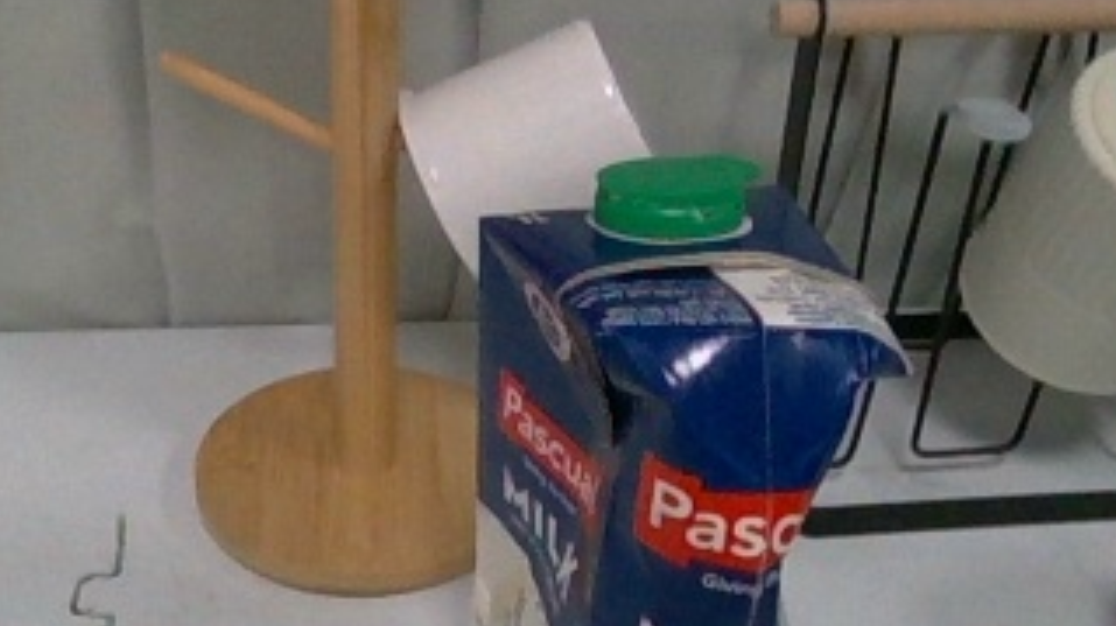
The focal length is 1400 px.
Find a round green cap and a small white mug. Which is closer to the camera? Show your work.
Round green cap: pixel (683, 197), depth ≈ 27.1 cm
Small white mug: pixel (519, 134), depth ≈ 42.3 cm
Depths: 27.1 < 42.3
Closer to the camera: round green cap
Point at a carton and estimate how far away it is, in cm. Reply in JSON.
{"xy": [669, 389], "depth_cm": 23.7}
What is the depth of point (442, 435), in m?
0.526
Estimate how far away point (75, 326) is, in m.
0.614
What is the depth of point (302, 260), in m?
0.589
